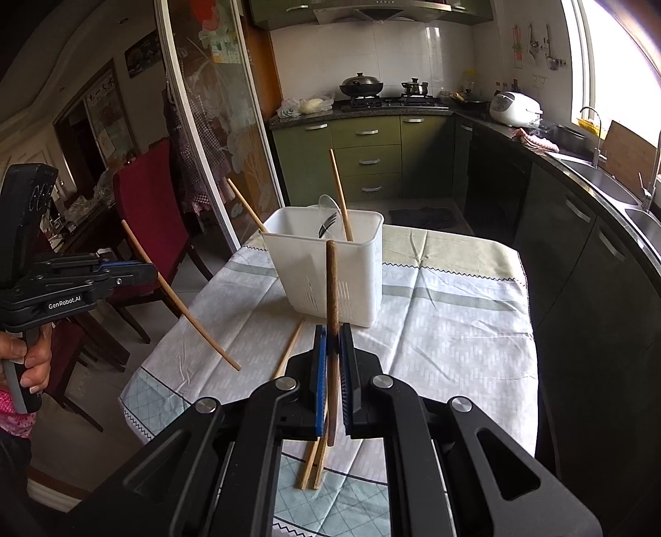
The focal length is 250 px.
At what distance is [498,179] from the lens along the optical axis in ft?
3.323

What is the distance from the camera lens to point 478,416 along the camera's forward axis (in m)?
0.062

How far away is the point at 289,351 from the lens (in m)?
0.352

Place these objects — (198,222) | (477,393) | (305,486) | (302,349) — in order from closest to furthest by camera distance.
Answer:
(305,486) → (477,393) → (302,349) → (198,222)

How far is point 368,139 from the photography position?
60.99 inches

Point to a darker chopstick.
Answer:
(331, 281)

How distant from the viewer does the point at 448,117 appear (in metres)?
1.352

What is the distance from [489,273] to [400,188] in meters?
1.569

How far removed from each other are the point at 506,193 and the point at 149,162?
5.389 ft

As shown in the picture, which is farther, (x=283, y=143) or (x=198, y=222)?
(x=198, y=222)

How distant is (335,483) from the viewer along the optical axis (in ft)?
0.695

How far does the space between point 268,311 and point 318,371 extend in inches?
13.48

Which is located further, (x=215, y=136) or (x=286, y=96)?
(x=286, y=96)

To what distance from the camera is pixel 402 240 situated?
0.501 metres

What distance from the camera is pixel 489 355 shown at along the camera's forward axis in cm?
29.0

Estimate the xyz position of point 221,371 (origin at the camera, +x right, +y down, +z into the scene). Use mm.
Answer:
(-162, 150, 342)

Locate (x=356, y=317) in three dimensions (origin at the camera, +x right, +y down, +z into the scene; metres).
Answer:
(0.040, 0.062, 0.350)

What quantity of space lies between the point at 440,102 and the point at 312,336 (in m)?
2.076
